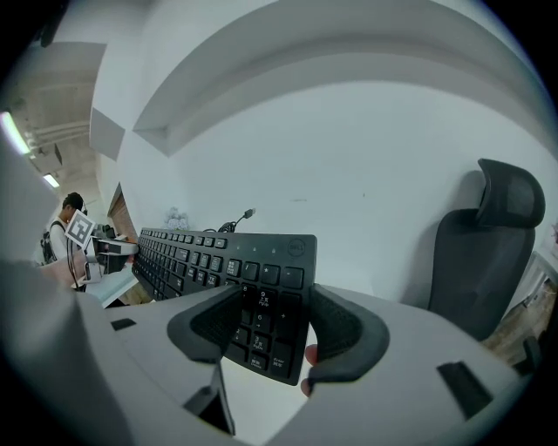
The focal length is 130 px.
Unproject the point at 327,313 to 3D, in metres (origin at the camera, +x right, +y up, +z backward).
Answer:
(0.033, -0.063, -0.075)

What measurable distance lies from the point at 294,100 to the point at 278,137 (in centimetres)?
10.8

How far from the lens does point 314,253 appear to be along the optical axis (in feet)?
0.336

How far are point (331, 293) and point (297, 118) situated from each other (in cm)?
37.5

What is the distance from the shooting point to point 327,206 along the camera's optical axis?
34.8 cm

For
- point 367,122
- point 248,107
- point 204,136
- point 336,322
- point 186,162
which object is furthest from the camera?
point 186,162

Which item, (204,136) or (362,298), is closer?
(362,298)

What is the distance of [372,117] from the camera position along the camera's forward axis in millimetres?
226

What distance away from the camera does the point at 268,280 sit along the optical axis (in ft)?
0.341

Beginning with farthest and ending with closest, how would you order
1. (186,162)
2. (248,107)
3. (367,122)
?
1. (186,162)
2. (248,107)
3. (367,122)

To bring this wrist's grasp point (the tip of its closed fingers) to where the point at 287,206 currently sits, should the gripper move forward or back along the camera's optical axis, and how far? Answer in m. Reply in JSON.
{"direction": "forward", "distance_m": 0.284}

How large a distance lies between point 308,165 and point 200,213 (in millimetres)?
483

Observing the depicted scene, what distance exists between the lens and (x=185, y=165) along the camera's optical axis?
0.473 m

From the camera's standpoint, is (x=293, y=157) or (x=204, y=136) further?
(x=204, y=136)

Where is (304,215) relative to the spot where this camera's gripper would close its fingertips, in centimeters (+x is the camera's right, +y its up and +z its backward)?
(8.2, 6.6, -27.4)

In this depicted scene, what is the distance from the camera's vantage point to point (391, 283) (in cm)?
35.0

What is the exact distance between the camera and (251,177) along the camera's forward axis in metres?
0.394

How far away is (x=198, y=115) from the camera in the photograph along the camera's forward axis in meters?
0.371

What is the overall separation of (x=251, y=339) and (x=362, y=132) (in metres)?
0.421

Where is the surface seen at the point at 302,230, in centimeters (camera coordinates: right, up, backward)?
(7.4, -3.2, -39.9)

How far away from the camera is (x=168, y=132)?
44.5 cm

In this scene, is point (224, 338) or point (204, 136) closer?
point (224, 338)

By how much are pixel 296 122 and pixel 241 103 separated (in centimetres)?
18.9

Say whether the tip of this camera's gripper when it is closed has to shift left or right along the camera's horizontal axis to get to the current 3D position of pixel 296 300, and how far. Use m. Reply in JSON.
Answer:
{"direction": "right", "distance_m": 0.021}

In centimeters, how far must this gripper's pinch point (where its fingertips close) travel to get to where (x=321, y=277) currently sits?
39.8

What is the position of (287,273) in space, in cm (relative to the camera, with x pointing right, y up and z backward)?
(0.7, -4.3, -10.2)

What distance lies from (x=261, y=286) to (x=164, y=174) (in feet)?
2.307
